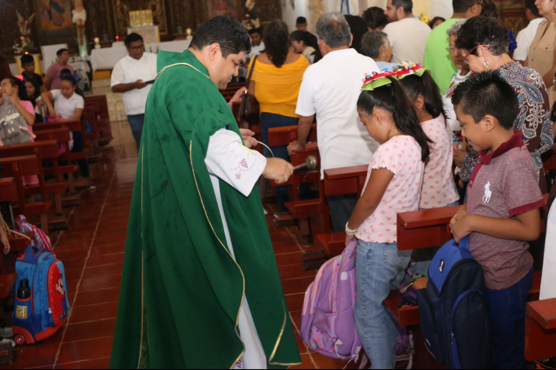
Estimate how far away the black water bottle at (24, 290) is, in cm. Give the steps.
Opposite edges: (23, 279), (23, 299)
Actual size ≈ 11.0 cm
Size in pixels = 299 - 279 = 20 px
Focal length ≈ 580 px
Distance = focal length * actual size / size in pixels = 580 * 11.0 / 20 = 319.0 cm
